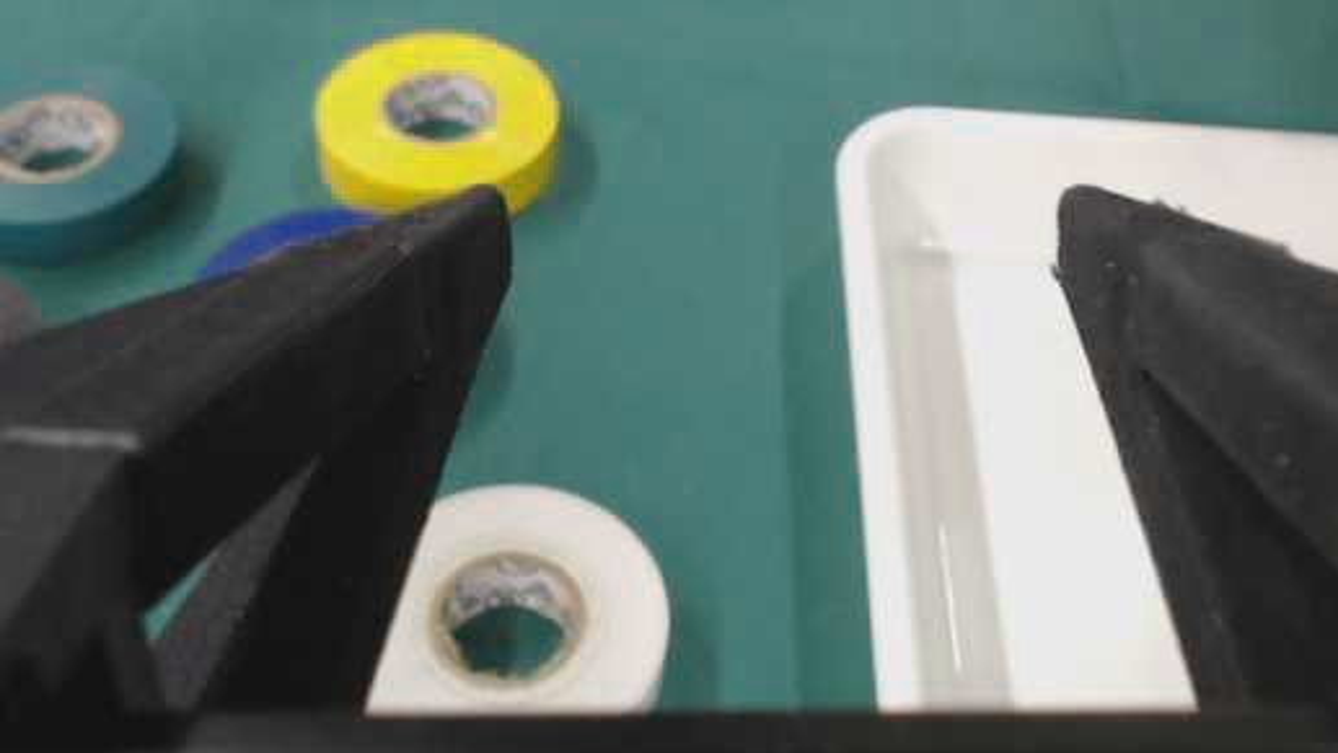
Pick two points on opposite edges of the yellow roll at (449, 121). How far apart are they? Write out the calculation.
Real span ≈ 7.1 cm
Edge pixels: (316, 119), (557, 124)
Span in pixels = √((557 − 316)² + (124 − 119)²) = 241 px
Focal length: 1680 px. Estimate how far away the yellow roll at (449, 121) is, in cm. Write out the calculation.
Distance from the camera = focal length × real span / span in pixels = 1680 × 7.1 / 241 = 49.5 cm
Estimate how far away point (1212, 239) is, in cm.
12.9
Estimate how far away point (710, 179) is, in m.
0.531
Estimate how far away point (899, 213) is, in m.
0.509
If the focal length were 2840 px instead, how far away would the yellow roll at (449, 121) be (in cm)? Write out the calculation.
Distance from the camera = focal length × real span / span in pixels = 2840 × 7.1 / 241 = 83.7 cm
